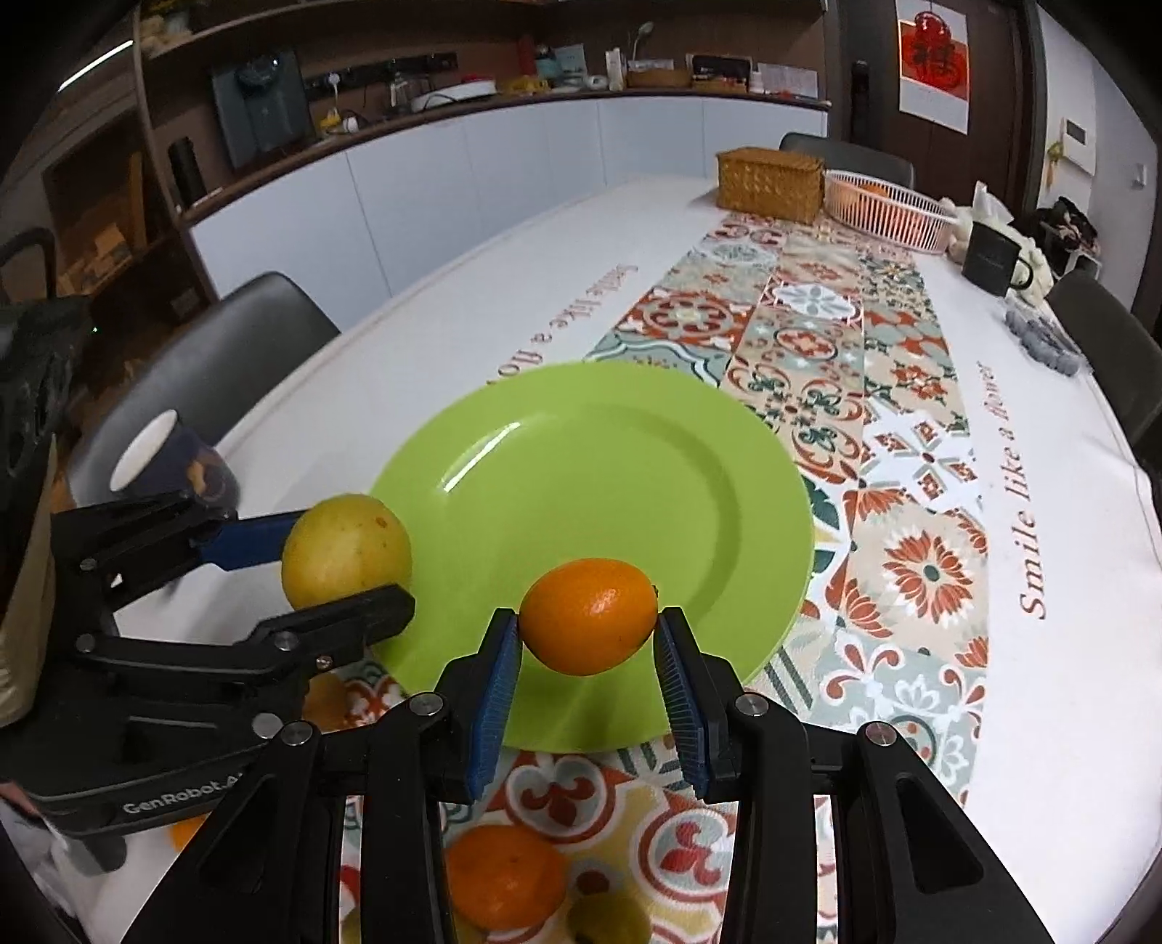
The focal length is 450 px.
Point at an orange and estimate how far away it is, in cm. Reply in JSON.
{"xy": [589, 616], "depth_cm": 10.8}
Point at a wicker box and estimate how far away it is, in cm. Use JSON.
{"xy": [770, 182], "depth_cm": 50.5}
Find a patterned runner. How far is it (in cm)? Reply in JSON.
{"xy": [836, 342], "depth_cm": 30.9}
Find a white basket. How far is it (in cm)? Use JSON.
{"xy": [887, 208], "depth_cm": 45.5}
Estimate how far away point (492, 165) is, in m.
1.031
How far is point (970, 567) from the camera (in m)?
0.175
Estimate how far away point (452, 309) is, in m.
0.408
